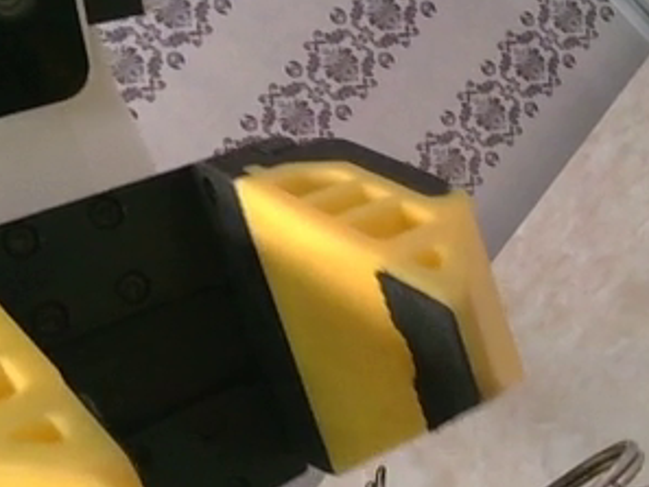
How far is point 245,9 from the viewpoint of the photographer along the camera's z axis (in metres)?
0.72

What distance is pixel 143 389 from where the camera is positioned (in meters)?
0.17

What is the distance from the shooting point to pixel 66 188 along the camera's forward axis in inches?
6.46

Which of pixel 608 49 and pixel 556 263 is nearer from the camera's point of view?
pixel 556 263

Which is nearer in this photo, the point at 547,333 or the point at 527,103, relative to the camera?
the point at 547,333

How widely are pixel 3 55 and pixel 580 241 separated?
1.783 feet

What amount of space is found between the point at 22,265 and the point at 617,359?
0.42m

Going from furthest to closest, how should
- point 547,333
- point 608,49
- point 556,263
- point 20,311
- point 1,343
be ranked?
point 608,49
point 556,263
point 547,333
point 20,311
point 1,343

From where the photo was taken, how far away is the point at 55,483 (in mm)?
86

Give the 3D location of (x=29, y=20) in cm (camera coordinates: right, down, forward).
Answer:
(-5.3, -4.0, 15.6)

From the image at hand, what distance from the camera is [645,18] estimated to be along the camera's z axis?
0.79 metres

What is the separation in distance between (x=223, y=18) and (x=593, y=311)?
382 mm

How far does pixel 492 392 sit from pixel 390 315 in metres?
0.02

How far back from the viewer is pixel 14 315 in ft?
0.50

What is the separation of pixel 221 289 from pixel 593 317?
429 mm

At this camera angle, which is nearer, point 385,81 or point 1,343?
point 1,343

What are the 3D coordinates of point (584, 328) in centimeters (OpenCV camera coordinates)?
(17.0, 5.6, 55.4)

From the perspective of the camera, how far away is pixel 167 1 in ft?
2.32

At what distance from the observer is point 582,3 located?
78.9 cm

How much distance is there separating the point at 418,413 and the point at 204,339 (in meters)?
0.06

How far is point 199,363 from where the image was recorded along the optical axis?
17.1 cm

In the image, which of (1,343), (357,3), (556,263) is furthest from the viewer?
(357,3)

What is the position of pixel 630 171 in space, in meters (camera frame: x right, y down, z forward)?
(0.232, -0.054, 0.641)
